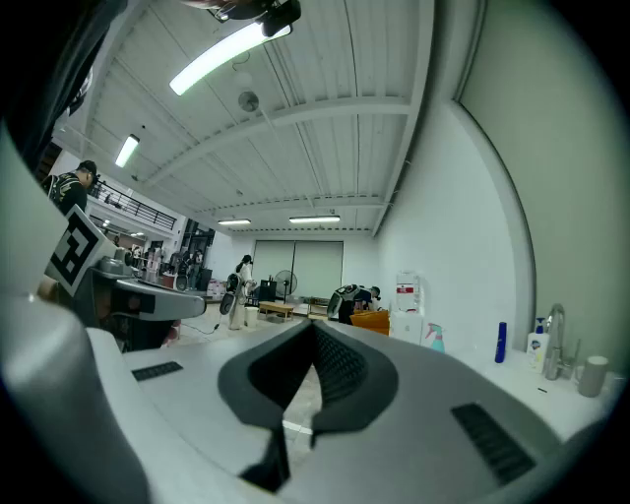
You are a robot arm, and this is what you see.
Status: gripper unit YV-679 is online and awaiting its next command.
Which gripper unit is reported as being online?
YV-679
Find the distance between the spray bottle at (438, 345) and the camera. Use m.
0.45 m
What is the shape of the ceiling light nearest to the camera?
It is a long, narrow strip that appears slightly curved.
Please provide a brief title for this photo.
Wide-angle gripper view of a workshop
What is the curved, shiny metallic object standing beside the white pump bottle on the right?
A faucet
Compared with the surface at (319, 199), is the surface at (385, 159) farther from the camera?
no
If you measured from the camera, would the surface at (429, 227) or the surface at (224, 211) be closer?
the surface at (429, 227)
